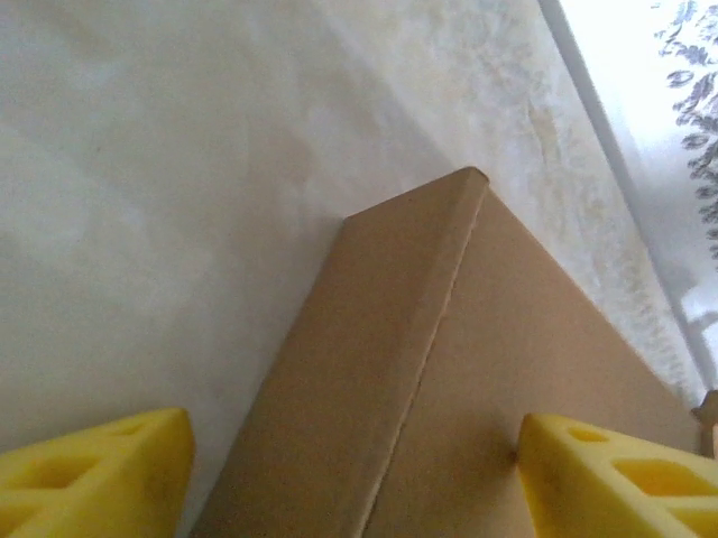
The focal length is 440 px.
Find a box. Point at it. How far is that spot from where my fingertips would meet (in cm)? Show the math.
Where the fingertips would meet: pixel (355, 433), depth: about 9.4 cm
Box: pixel (442, 330), depth: about 7.9 cm
Ahead = object depth - fingertip depth = 7.9 - 9.4 = -1.5 cm
Right of the fingertips: about 1.6 cm
Down from the fingertips: about -2.4 cm
Straight-line distance = sqrt(ahead^2 + right^2 + down^2) = sqrt((-1.5)^2 + 1.6^2 + (-2.4)^2) = 3.3 cm
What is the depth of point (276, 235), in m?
0.12
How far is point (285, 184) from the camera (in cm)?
12.1
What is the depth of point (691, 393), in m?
0.51
